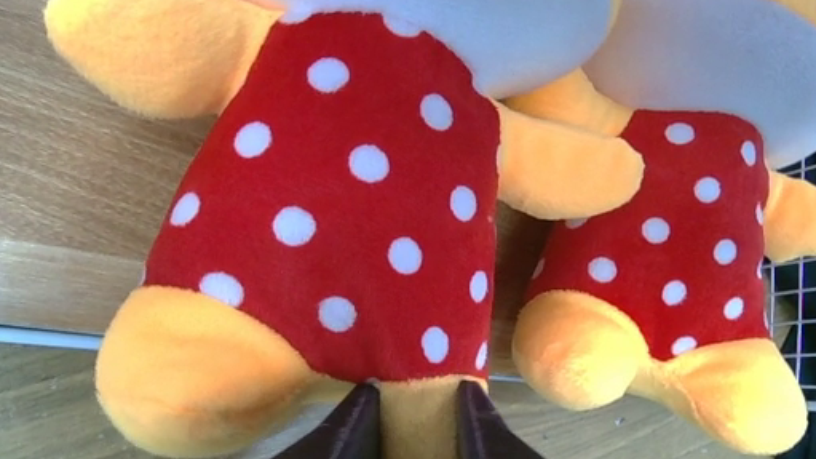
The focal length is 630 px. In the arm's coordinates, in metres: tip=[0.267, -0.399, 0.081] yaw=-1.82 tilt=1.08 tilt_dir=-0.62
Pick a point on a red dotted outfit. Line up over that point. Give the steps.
Red dotted outfit: pixel (336, 200)
Where the gripper would land: (421, 398)
Offset right in the picture ≈ -0.029 m
Offset up in the picture ≈ 0.041 m
Picture right, in the arm's axes = (cos(yaw), sin(yaw)) = (cos(-1.82), sin(-1.82)) = (-0.247, -0.969)
Picture up, in the arm's axes = (-sin(yaw), cos(yaw)) = (0.969, -0.247)
Move = offset right × picture right + offset up × picture up = -0.029 × (-0.247, -0.969) + 0.041 × (0.969, -0.247) = (0.047, 0.018) m
Target = tip + move = (0.267, -0.399) + (0.047, 0.018) = (0.314, -0.381) m
Distance to move = √(0.047² + 0.018²) = 0.050 m
Already lined up (within 0.02 m)? 0.050 ≥ 0.02, so no
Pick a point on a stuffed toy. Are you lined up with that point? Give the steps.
Stuffed toy: pixel (725, 67)
Where the gripper would land: (421, 398)
Offset right in the picture ≈ 0.092 m
Offset up in the picture ≈ 0.099 m
Picture right, in the arm's axes = (cos(yaw), sin(yaw)) = (cos(-1.82), sin(-1.82)) = (-0.247, -0.969)
Picture up, in the arm's axes = (-sin(yaw), cos(yaw)) = (0.969, -0.247)
Move = offset right × picture right + offset up × picture up = 0.092 × (-0.247, -0.969) + 0.099 × (0.969, -0.247) = (0.073, -0.114) m
Target = tip + move = (0.267, -0.399) + (0.073, -0.114) = (0.340, -0.513) m
Distance to move = √(0.073² + (-0.114)²) = 0.135 m
Lined up (within 0.02 m)? 0.135 ≥ 0.02, so no
